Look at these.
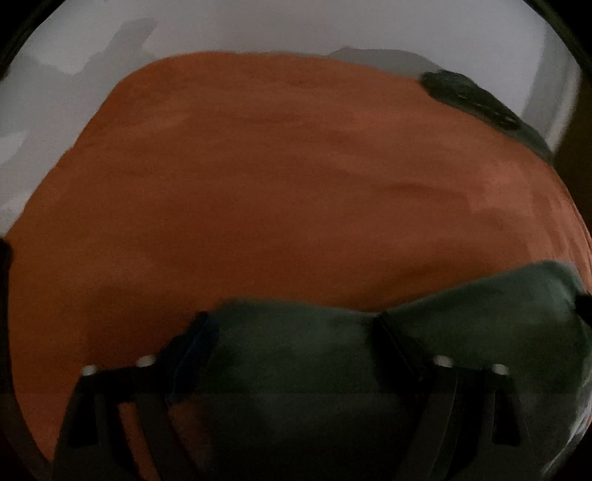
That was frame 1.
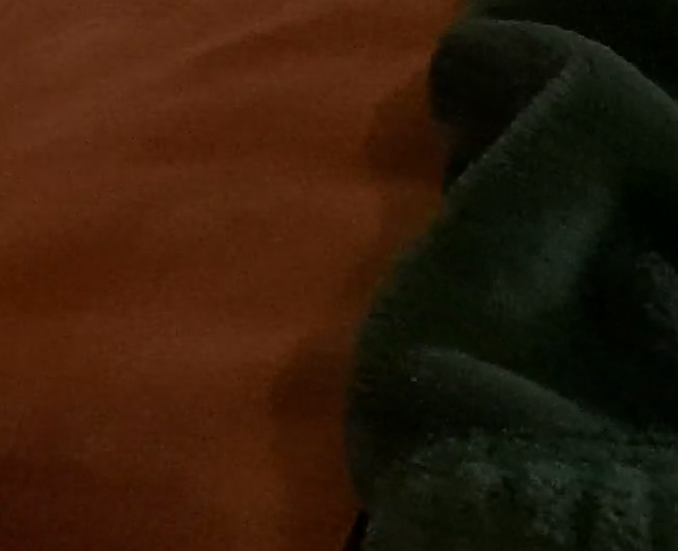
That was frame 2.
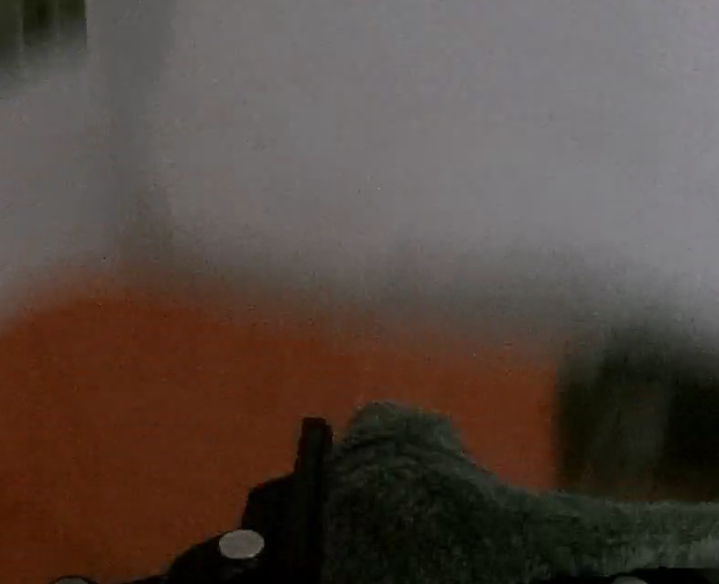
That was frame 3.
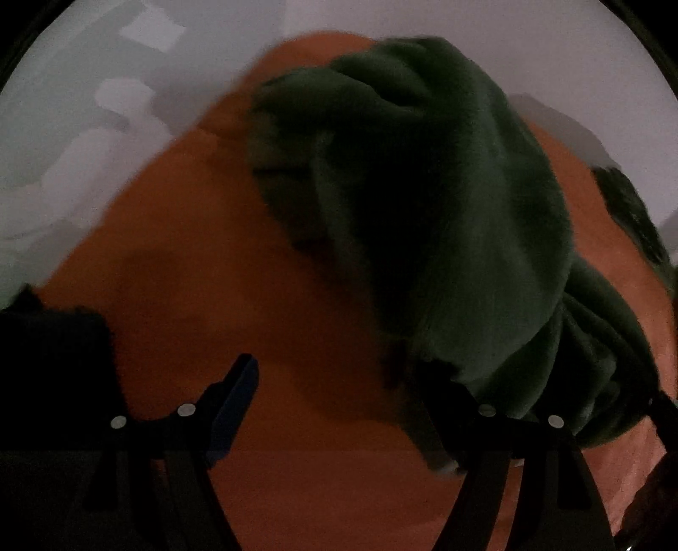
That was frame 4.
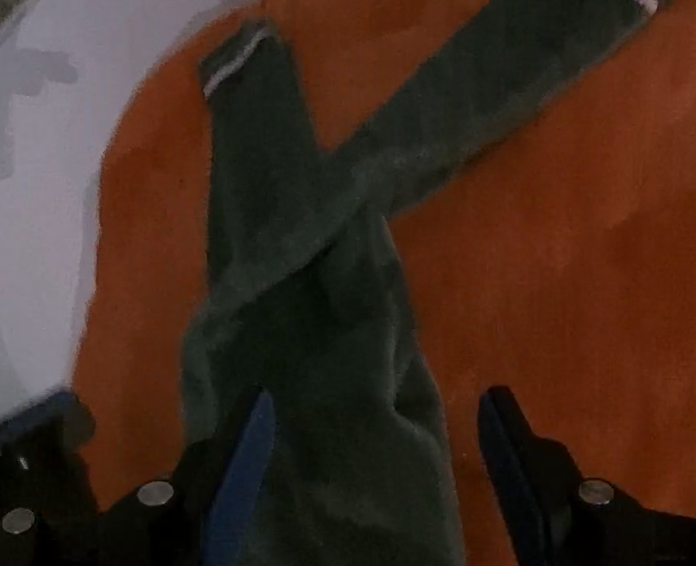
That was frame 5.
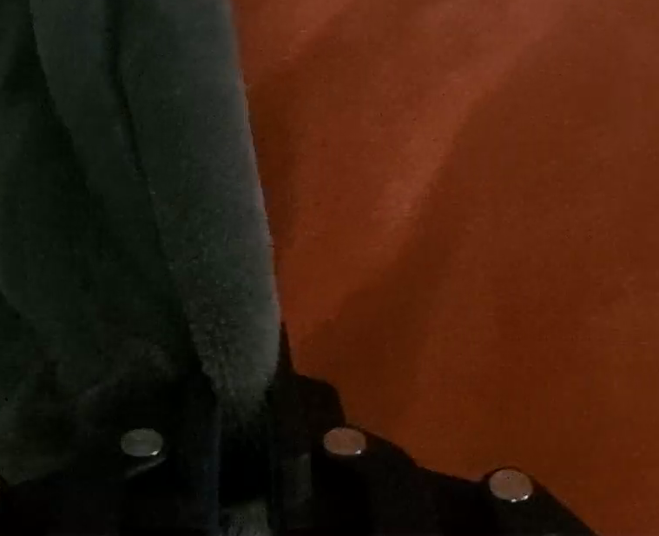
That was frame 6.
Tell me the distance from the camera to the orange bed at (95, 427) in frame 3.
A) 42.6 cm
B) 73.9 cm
B
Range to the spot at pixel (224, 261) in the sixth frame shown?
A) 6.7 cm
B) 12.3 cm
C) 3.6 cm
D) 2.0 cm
B
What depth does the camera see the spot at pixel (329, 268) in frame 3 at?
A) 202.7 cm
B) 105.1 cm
B
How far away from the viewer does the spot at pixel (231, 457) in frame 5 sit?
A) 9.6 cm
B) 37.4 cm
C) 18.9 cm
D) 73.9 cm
A
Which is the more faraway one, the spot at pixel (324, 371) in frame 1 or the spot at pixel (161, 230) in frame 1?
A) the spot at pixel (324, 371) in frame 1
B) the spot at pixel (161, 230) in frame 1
B
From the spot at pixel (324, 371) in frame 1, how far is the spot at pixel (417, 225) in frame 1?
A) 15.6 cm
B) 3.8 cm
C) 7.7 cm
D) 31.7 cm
A
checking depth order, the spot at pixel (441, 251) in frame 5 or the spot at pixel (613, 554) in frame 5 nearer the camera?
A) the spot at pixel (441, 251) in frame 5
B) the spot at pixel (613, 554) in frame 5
B
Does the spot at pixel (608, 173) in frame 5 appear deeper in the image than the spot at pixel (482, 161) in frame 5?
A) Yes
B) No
B
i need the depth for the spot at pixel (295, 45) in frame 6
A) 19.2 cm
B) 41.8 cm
A
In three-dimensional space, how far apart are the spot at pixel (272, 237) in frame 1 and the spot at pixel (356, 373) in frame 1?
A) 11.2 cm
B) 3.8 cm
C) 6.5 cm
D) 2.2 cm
A
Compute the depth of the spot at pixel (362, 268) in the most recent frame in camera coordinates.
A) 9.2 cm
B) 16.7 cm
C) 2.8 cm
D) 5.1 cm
B
